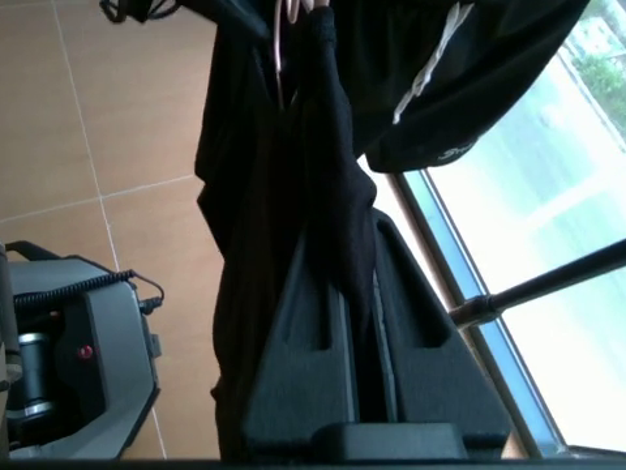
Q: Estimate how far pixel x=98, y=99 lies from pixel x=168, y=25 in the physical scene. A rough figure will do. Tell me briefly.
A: roughly 17 inches
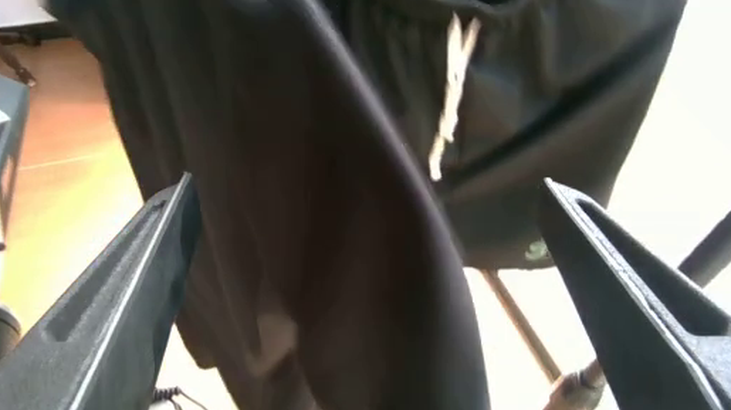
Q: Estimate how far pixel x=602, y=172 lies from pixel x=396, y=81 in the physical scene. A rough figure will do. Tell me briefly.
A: roughly 11 inches
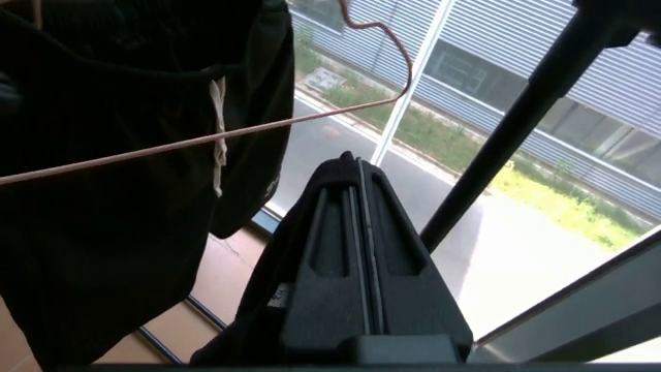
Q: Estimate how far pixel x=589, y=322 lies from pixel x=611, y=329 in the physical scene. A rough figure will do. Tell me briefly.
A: roughly 2 inches
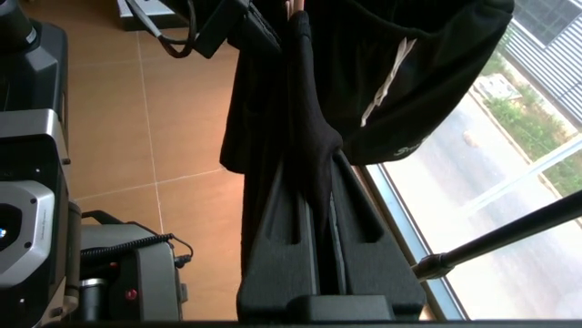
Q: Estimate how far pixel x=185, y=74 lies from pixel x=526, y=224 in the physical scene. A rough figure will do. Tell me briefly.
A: roughly 69 inches
